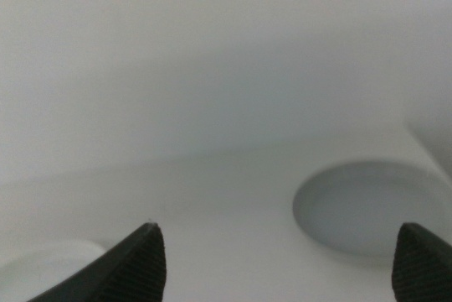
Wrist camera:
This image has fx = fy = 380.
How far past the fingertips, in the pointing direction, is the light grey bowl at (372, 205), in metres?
0.291 metres

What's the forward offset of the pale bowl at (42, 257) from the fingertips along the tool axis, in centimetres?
28.5 centimetres

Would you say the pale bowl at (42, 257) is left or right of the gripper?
left

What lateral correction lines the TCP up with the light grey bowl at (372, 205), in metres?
right: 0.123 metres

